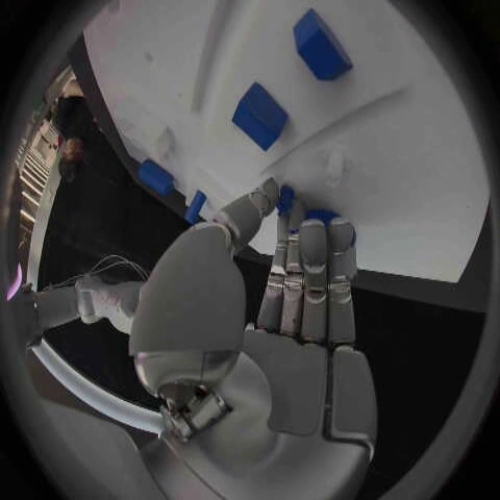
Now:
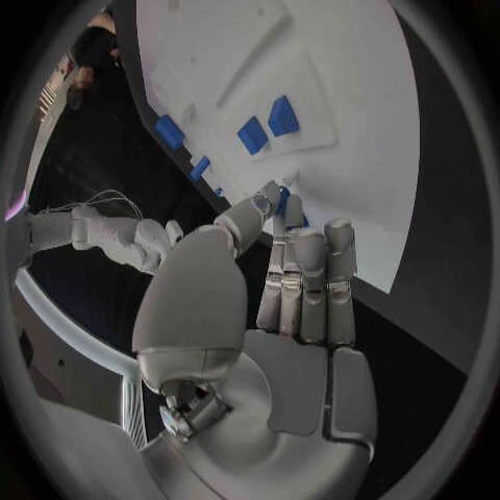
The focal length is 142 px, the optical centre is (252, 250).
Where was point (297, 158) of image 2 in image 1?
[337, 137]
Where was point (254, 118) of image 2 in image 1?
[256, 85]
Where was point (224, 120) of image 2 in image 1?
[209, 126]
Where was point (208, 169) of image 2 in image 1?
[206, 204]
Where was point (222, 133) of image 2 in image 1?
[211, 149]
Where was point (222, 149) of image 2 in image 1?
[217, 173]
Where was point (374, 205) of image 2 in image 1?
[454, 176]
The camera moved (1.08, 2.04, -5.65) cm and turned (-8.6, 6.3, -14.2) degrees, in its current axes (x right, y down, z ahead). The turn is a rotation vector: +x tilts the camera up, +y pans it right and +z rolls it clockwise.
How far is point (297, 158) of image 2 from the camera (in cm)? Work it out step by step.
Match in image 1: (337, 137)
Lens distortion: too large to triangulate
Depth ≈ 11.4 cm
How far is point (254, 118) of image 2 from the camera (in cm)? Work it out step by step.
Match in image 1: (256, 85)
Lens distortion: too large to triangulate
Depth ≈ 9.7 cm
